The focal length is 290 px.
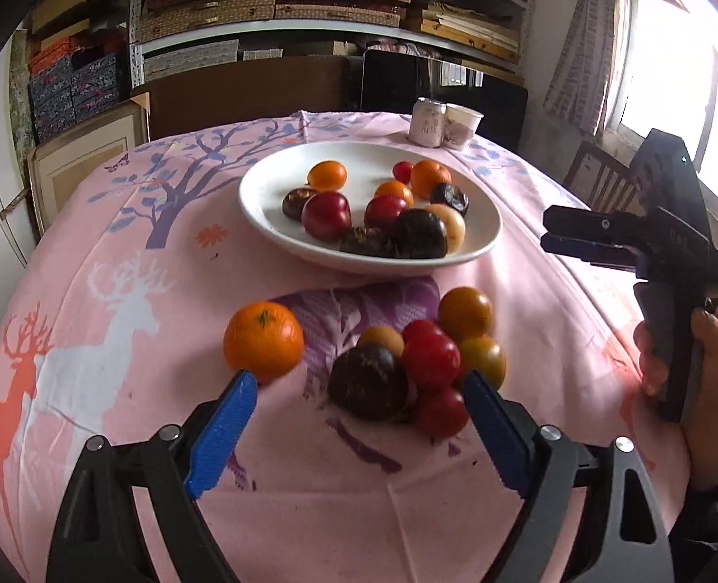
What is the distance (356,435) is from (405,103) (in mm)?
1284

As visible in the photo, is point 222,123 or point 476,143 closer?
point 476,143

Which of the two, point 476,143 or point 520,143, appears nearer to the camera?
point 476,143

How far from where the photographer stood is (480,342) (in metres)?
0.154

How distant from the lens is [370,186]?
0.320 m

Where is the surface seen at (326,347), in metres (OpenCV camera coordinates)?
(-0.020, 0.035, 0.180)

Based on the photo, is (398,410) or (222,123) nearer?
(398,410)

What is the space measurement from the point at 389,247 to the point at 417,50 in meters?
1.413

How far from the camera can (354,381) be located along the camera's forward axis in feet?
0.437

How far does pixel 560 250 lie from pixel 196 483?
29.8 cm

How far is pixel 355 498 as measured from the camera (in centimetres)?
11.7

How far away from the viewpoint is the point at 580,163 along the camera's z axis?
68.8cm

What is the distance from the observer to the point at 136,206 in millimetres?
276

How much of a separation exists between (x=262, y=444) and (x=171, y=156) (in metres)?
0.479

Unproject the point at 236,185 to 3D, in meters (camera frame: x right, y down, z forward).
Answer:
(-0.144, -0.125, 0.307)

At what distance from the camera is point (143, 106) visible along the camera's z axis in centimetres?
69.2

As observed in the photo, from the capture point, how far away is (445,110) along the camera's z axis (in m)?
0.444

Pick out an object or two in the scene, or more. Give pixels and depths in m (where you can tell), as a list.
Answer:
- paper cup (461, 124): 0.456 m
- dark purple fruit (368, 380): 0.130 m
- white plate (269, 207): 0.258 m
- wooden chair (601, 174)
- drink can (428, 122): 0.452 m
